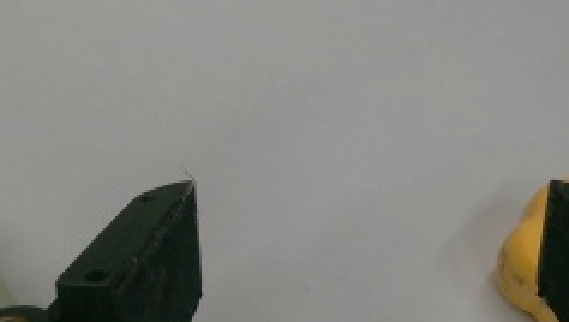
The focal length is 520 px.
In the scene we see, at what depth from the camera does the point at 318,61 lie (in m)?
0.28

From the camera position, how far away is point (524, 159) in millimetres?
233

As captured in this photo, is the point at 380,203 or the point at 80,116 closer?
the point at 380,203

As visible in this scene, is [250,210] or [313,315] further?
[250,210]

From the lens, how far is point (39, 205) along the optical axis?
0.22 meters

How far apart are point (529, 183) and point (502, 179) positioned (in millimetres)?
12

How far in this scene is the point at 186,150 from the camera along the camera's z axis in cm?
24.0

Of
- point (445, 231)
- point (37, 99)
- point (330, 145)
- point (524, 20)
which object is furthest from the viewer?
point (524, 20)

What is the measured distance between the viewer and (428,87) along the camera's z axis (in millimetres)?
263

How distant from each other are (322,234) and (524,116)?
0.12 metres

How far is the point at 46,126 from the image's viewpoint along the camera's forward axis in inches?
9.85

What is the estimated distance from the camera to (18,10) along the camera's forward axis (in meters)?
0.31

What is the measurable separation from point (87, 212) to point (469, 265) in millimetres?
157

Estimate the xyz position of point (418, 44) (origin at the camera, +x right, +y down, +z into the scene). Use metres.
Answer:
(0.074, -0.063, 0.284)

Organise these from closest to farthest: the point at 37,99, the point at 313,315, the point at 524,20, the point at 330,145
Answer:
1. the point at 313,315
2. the point at 330,145
3. the point at 37,99
4. the point at 524,20

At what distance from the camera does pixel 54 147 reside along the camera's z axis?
24.2 cm

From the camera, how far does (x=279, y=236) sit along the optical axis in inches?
8.31

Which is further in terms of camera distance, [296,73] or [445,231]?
[296,73]

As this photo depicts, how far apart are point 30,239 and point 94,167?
0.133 ft

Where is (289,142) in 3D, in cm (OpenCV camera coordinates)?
(0.3, -0.8, 24.2)

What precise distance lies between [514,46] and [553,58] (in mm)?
21

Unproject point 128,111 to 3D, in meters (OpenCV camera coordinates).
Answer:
(-0.074, -0.023, 0.255)

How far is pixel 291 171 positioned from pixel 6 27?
18.5 centimetres
